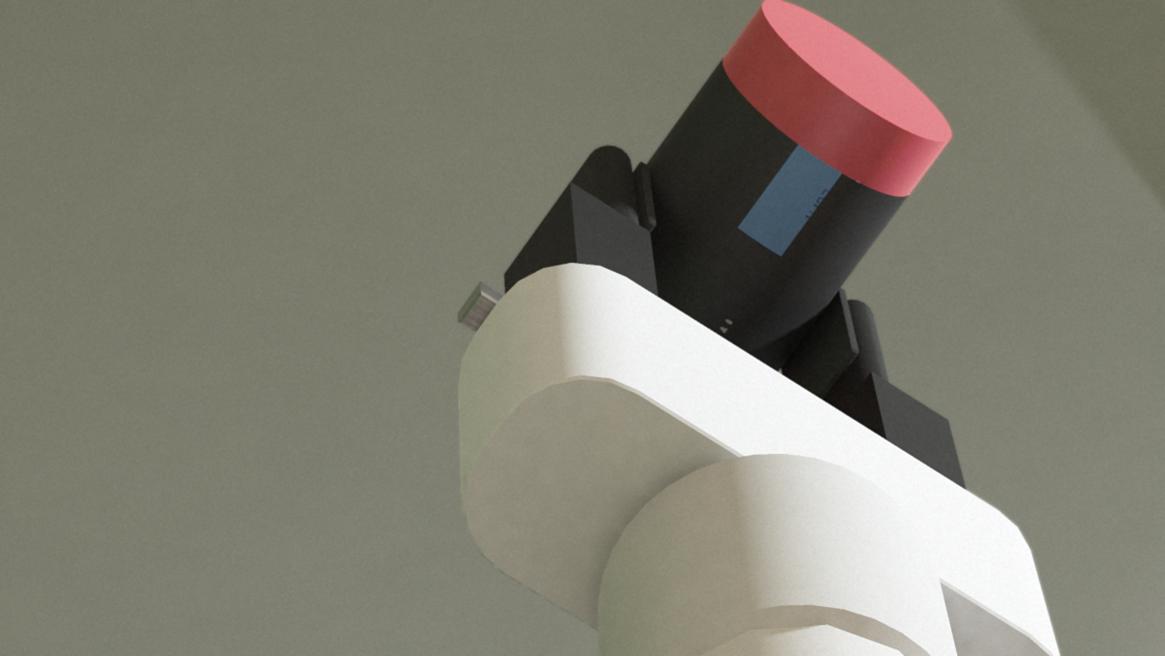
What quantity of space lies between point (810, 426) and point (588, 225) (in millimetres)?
83

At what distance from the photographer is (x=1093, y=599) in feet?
8.39

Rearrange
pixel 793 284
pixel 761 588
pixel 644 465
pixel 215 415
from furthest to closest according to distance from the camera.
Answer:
1. pixel 215 415
2. pixel 793 284
3. pixel 644 465
4. pixel 761 588

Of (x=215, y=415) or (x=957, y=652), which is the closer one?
(x=957, y=652)

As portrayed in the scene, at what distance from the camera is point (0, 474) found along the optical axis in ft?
8.74

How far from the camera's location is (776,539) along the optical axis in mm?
901

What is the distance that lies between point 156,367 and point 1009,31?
56.8 cm

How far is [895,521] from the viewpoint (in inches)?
36.60

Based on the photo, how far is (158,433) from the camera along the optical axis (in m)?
2.69

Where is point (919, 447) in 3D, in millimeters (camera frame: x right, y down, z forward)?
(70, 25, 1051)

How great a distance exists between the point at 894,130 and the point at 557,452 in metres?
0.17

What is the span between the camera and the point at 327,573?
2.59 m

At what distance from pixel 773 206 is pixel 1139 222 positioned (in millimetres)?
1749

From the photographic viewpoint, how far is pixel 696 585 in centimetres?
89.3

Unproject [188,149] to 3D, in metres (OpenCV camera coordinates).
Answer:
(-0.224, -0.102, 2.901)

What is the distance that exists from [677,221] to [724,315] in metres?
0.02

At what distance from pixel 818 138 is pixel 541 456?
0.549 feet

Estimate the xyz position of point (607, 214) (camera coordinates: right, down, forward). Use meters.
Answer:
(0.005, -0.024, 1.055)

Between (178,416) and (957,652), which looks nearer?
(957,652)

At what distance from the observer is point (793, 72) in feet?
3.55

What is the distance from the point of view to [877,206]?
109.5 centimetres

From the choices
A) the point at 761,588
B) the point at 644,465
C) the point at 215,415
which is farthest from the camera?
the point at 215,415
